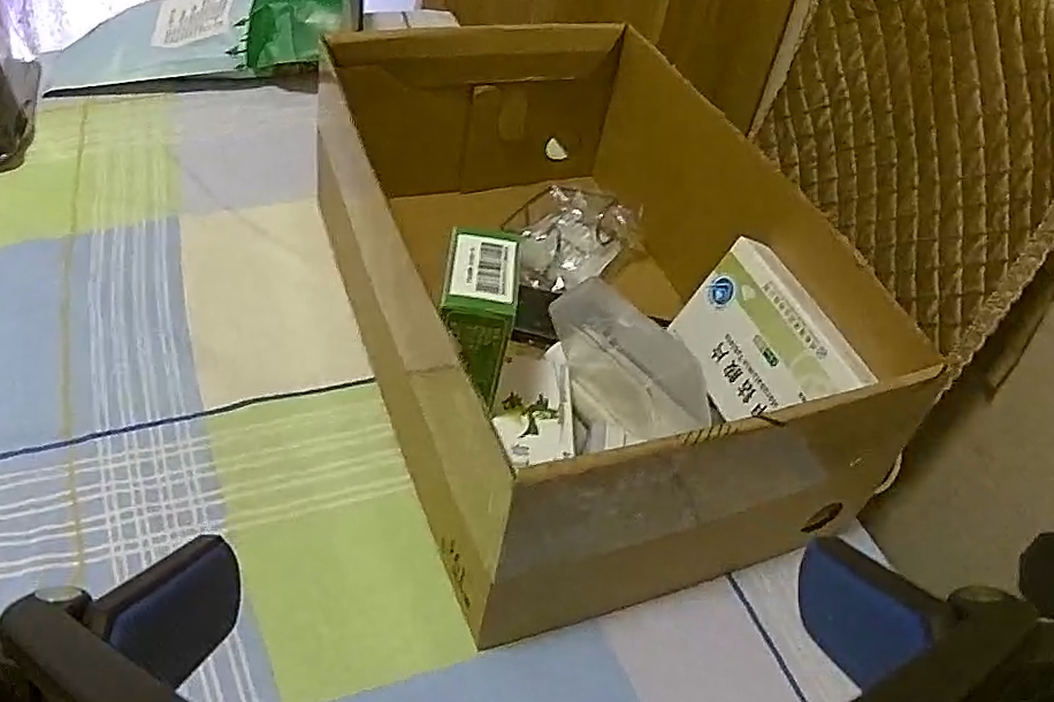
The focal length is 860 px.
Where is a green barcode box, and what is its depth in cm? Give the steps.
Location: (480, 268)
Endpoints: (440, 314), (513, 321)
Span in the image = √((513 - 440)² + (321 - 314)²) = 73 px
Actual span ≈ 3.0 cm
Depth = focal length · actual span / span in the image = 860 · 3.0 / 73 = 35.3 cm
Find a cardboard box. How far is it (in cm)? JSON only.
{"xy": [441, 128], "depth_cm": 55.5}
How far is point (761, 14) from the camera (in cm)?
100.4
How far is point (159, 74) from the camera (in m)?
0.633
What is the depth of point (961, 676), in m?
0.074
